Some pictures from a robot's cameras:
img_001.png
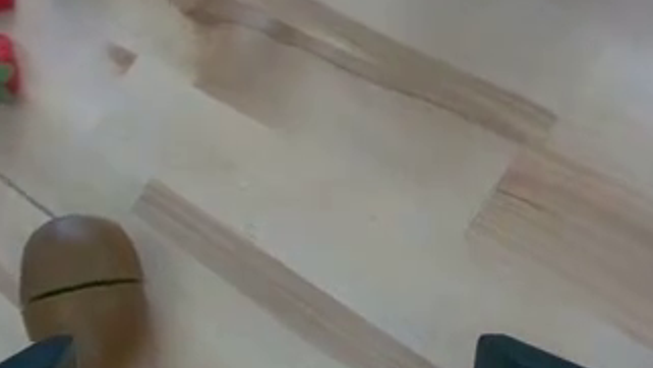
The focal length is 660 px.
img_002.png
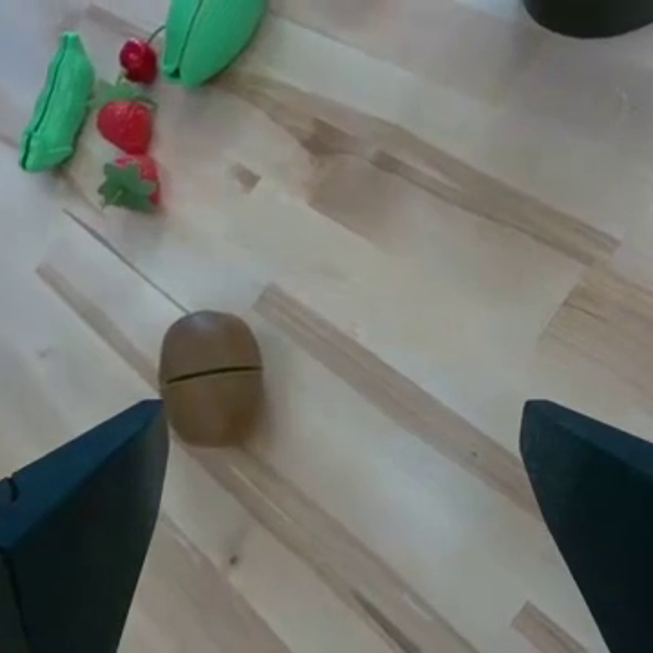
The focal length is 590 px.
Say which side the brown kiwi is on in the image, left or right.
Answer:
Left
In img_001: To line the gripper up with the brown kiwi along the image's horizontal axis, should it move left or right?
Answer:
Left
